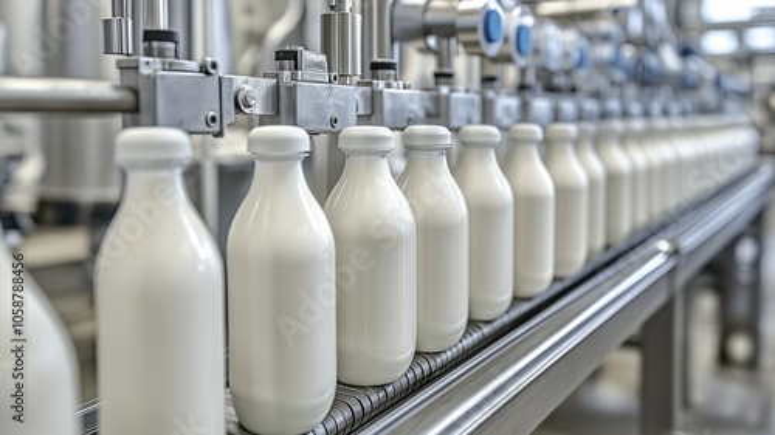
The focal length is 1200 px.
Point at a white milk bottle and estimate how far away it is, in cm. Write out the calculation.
Position in the image: (282, 293)
Opposite edges: (279, 126), (282, 432)
Size in pixels = √((282 - 279)² + (432 - 126)²) = 306 px
True size ≈ 20.2 cm
Distance = focal length · true size / size in pixels = 1200 · 20.2 / 306 = 79.2 cm
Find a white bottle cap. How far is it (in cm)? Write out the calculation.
Position in the image: (152, 146)
Opposite edges: (117, 146), (189, 146)
Size in pixels = 189 - 117 = 72 px
True size ≈ 4.2 cm
Distance = focal length · true size / size in pixels = 1200 · 4.2 / 72 = 70.0 cm
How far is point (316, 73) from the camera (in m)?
0.93
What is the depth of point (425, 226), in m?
0.96
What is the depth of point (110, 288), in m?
0.70
